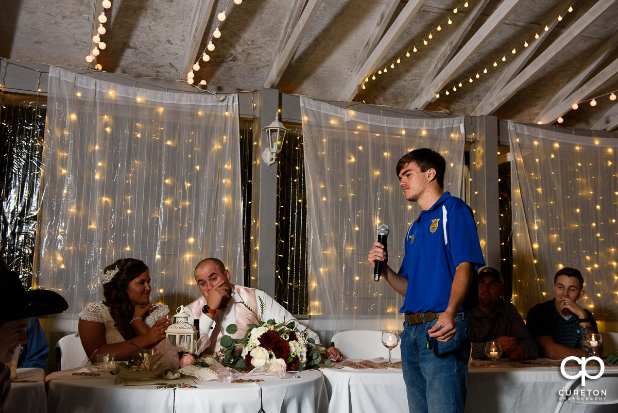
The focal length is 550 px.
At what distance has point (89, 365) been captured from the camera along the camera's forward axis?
270 centimetres

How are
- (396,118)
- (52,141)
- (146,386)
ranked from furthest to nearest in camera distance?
(396,118) → (52,141) → (146,386)

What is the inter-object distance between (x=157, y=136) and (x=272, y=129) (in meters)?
0.93

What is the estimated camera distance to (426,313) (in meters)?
2.18

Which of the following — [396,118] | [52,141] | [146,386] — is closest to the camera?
[146,386]

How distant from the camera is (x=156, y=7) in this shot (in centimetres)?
414

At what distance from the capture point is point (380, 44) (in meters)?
4.47

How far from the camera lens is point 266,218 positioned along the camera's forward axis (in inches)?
179

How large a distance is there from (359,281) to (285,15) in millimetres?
2272

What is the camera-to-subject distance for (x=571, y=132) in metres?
5.59

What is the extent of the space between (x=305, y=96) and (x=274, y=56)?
0.53 m

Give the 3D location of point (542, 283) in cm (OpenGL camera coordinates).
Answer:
(218, -72, -515)

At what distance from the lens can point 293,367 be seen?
2.56 metres

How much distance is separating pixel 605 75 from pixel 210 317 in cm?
394

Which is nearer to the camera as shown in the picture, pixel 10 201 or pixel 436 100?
pixel 10 201

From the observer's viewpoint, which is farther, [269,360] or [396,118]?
[396,118]

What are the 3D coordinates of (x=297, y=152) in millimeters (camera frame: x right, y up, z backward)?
(-102, 491, -5051)

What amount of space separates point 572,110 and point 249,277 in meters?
3.75

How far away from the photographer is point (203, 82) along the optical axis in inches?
179

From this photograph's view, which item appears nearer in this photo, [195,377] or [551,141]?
[195,377]

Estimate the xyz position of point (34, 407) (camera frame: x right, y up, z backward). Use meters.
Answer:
(-1.01, -0.74, -2.03)

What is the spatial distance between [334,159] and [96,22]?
215cm

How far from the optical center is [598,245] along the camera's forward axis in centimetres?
537
